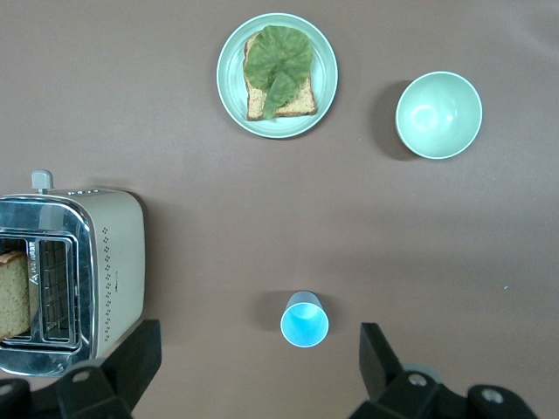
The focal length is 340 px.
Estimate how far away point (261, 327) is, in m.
0.637
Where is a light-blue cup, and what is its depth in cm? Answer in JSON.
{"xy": [303, 323], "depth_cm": 60.0}
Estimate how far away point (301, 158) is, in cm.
59.5
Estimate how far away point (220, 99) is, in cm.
58.5
